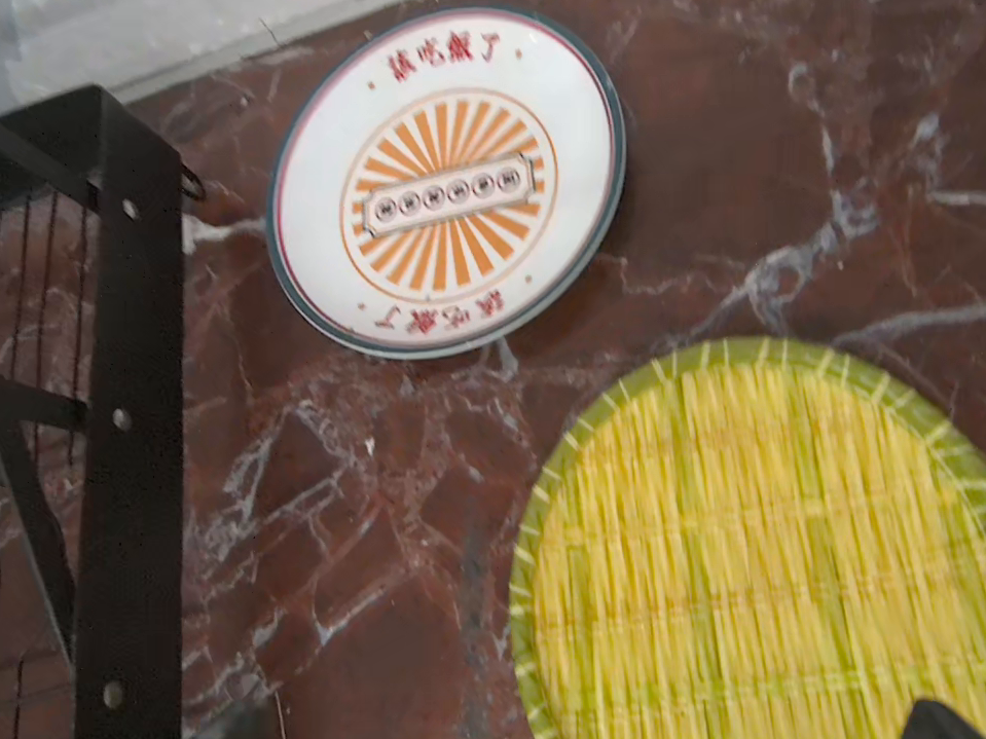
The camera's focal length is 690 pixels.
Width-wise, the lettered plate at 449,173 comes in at 18.1 cm.
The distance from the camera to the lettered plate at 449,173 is 35.0 cm.
